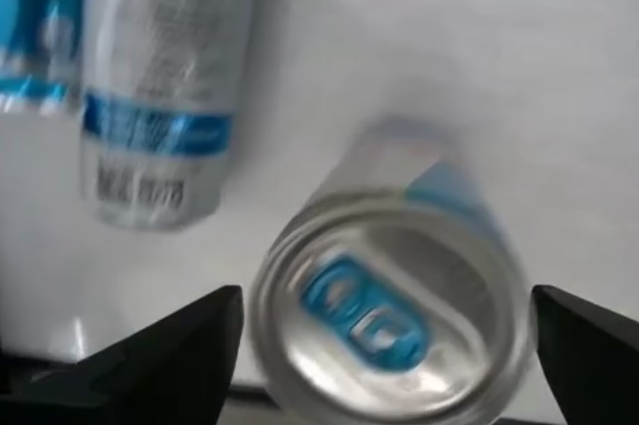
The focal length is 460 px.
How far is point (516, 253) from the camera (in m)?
0.21
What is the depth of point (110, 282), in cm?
25.3
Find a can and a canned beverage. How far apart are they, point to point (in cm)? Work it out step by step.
Can: pixel (169, 21), depth ≈ 14.6 cm
Canned beverage: pixel (16, 7), depth ≈ 15.3 cm
Difference across the image ≈ 5.5 cm
Depth difference = 15.3 − 14.6 = 0.7 cm
Total distance = √(difference across the image² + depth difference²) = √(5.5² + 0.7²) = 5.5 cm
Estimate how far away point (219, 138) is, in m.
0.18
